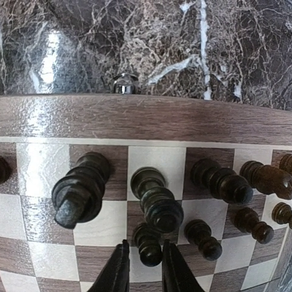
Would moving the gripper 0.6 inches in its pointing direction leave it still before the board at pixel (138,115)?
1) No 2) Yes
2

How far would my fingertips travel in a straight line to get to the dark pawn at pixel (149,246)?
0.9 centimetres

